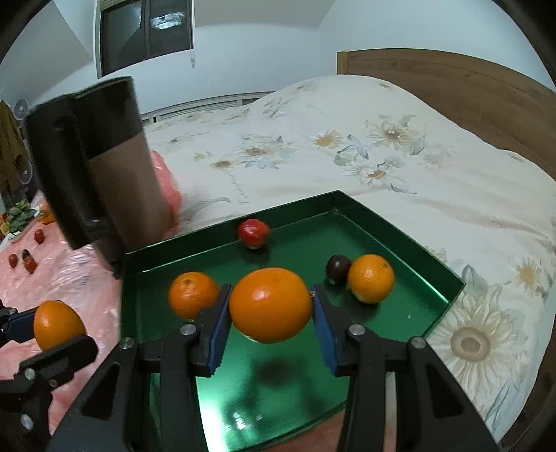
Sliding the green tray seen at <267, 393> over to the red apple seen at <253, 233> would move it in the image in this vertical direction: up.
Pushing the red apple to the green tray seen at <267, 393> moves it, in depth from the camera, closer
